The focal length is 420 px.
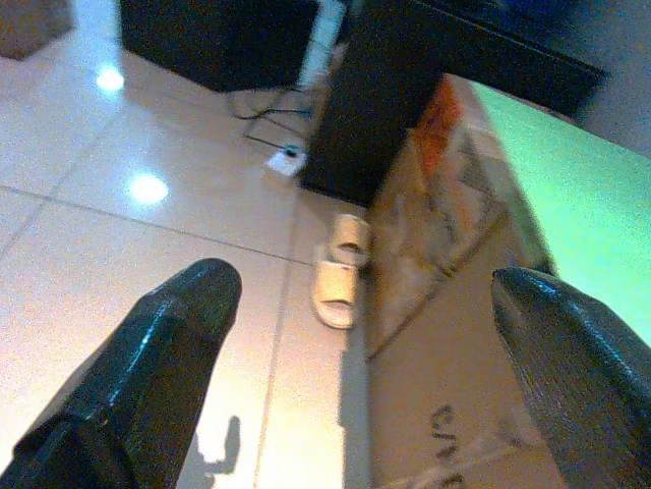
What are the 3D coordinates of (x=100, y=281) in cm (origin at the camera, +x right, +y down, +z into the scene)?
(-44.3, 7.4, 80.9)

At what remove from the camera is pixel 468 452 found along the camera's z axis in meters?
0.495

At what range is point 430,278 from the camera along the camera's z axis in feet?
2.245

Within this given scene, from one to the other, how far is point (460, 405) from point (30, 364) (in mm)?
669

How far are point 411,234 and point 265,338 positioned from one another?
0.355m

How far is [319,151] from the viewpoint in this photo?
1.035m

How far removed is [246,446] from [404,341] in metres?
0.325

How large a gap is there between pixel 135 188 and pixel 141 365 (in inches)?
40.26

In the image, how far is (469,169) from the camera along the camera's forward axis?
66.4 cm

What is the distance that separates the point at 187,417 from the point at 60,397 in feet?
0.078

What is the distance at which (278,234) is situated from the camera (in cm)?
102.3

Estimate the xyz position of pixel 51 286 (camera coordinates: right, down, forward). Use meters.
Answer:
(-0.515, 0.080, 0.774)

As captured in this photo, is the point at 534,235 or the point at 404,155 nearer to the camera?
the point at 534,235

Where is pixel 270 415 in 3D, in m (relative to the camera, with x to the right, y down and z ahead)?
(-0.106, 0.310, 0.755)

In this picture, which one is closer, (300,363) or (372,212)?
(300,363)

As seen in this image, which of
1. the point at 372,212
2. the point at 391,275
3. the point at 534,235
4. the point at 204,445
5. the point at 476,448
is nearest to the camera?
the point at 534,235

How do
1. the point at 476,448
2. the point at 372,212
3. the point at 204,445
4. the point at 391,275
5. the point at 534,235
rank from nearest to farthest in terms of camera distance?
the point at 534,235, the point at 476,448, the point at 204,445, the point at 391,275, the point at 372,212

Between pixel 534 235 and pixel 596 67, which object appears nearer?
pixel 534 235

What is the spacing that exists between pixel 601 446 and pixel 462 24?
2.973 ft

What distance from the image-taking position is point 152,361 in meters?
0.064

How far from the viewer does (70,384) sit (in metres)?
0.061

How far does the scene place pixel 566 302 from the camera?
77 mm

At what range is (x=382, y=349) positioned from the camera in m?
0.811
